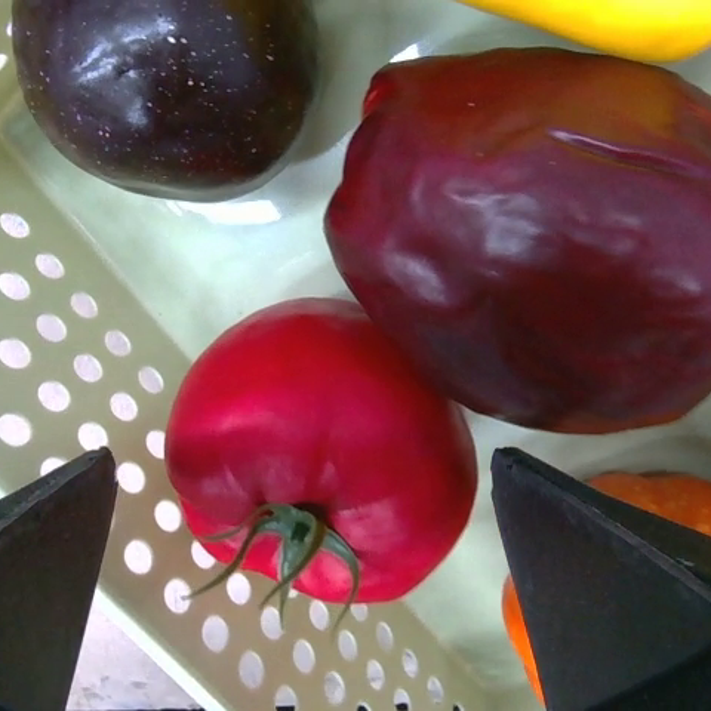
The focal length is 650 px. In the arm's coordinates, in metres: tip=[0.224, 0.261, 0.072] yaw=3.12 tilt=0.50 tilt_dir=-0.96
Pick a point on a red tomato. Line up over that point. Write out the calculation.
Red tomato: at (319, 451)
Going straight down, the gripper lands at: (302, 478)
Error right in the image ≈ 0.006 m
Error up in the image ≈ 0.011 m
Image right, in the arm's axes = (cos(yaw), sin(yaw)) = (cos(3.12), sin(3.12)) = (-1.000, 0.022)
Image up, in the arm's axes = (-sin(yaw), cos(yaw)) = (-0.022, -1.000)
Move = error right × image right + error up × image up = 0.006 × (-1.000, 0.022) + 0.011 × (-0.022, -1.000) = (-0.006, -0.011) m
Target = tip + move = (0.224, 0.261) + (-0.006, -0.011) = (0.218, 0.250) m
Length of the move = √((-0.006)² + (-0.011)²) = 0.013 m
Already lined up (within 0.02 m)? 0.013 < 0.02, so yes
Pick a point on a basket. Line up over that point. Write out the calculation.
Basket: at (25, 292)
Going straight down, the gripper lands at: (302, 478)
Error right in the image ≈ -0.087 m
Error up in the image ≈ 0.030 m
Image right, in the arm's axes = (cos(yaw), sin(yaw)) = (cos(3.12), sin(3.12)) = (-1.000, 0.022)
Image up, in the arm's axes = (-sin(yaw), cos(yaw)) = (-0.022, -1.000)
Move = error right × image right + error up × image up = -0.087 × (-1.000, 0.022) + 0.030 × (-0.022, -1.000) = (0.086, -0.032) m
Target = tip + move = (0.224, 0.261) + (0.086, -0.032) = (0.310, 0.229) m
Length of the move = √(0.086² + (-0.032)²) = 0.092 m
Already lined up (within 0.02 m)? 0.092 ≥ 0.02, so no
